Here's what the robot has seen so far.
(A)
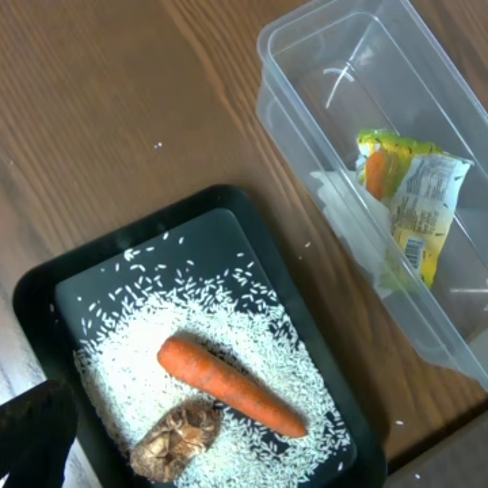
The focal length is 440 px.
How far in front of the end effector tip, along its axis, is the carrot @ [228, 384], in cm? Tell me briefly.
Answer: Around 18.5 cm to go.
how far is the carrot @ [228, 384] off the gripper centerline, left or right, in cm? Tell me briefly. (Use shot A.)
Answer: Close to 4.3 cm to the left.
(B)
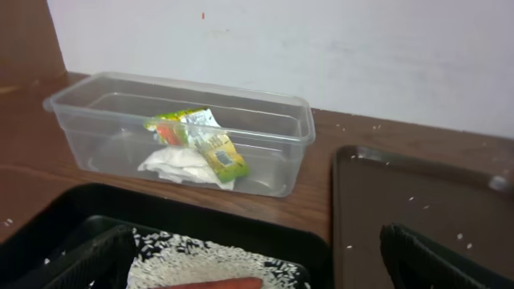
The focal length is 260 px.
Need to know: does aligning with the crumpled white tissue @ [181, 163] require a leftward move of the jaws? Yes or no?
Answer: yes
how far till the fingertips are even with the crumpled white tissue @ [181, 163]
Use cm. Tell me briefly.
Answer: About 21.5 cm, forward only.
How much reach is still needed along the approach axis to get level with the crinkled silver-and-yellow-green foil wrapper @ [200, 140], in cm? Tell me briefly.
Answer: Estimated 20.2 cm.
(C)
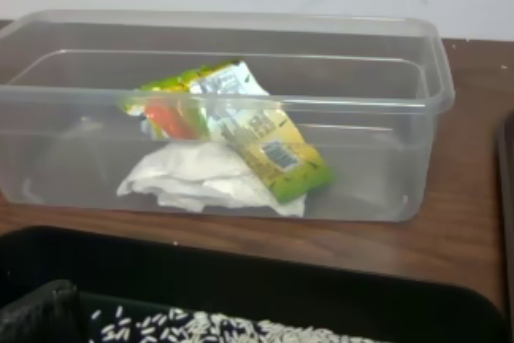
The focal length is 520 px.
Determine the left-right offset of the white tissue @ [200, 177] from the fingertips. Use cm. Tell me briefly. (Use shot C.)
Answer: For the white tissue @ [200, 177]: 8.3 cm to the left.
